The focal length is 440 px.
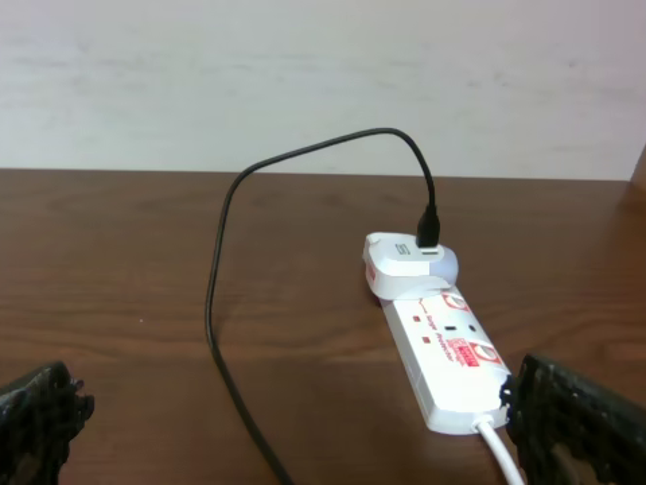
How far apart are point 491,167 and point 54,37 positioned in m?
0.60

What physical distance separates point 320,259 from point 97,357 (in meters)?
0.22

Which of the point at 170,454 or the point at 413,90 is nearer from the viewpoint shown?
the point at 170,454

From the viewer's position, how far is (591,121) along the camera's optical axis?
0.64 metres

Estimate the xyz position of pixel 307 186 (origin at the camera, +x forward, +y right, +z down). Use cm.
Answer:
(57.8, -2.2, -7.4)

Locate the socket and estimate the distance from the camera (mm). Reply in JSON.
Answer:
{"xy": [444, 353], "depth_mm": 308}

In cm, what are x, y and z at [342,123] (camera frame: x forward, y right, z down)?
(59.2, 2.5, -16.0)

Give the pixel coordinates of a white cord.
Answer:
(502,456)

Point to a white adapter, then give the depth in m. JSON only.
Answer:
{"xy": [409, 263], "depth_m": 0.346}

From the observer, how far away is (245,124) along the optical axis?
0.57m

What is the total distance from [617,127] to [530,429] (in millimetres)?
700

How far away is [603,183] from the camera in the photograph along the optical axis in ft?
2.20

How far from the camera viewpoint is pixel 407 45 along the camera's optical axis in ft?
1.81

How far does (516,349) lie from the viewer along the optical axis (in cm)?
35.6

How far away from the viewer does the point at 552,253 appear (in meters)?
0.48

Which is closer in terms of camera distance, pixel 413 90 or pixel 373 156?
pixel 413 90

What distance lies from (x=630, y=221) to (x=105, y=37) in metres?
0.68

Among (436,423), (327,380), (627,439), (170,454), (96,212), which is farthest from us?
(96,212)

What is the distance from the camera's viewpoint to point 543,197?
0.61 metres

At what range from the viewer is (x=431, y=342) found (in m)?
0.32
